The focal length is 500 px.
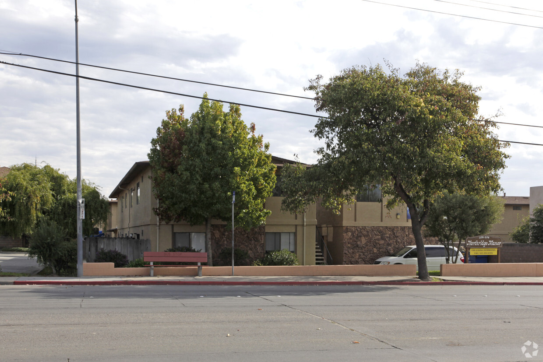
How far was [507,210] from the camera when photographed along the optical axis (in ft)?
158

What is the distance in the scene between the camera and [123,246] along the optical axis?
2580 centimetres

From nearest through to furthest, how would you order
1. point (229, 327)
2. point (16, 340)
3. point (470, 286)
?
point (16, 340), point (229, 327), point (470, 286)

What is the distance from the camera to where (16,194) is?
90.3 ft

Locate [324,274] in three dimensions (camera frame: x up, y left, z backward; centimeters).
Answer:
(-408, -230, -2173)

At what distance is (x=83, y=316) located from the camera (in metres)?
10.0

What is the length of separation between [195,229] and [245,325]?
1565 centimetres

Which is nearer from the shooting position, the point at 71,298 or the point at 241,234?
the point at 71,298

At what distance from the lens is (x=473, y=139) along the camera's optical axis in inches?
770

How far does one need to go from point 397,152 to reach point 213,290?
8.31 metres

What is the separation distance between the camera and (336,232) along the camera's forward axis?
1126 inches

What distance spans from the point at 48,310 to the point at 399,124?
13.4 meters

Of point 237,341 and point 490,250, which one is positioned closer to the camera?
point 237,341

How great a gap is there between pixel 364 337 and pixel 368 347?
769 mm

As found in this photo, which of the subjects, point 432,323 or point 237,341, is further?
point 432,323

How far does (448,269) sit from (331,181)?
25.8 ft

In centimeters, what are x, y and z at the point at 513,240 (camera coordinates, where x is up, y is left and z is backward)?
(-472, -1914, -3956)

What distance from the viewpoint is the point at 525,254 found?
30359 millimetres

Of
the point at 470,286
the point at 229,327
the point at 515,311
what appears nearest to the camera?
the point at 229,327

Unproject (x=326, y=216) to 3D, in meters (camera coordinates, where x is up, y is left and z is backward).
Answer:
(-2.11, -3.30, -29.72)

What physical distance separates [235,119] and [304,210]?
525 cm

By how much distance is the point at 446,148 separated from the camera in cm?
1831

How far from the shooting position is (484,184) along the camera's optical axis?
776 inches
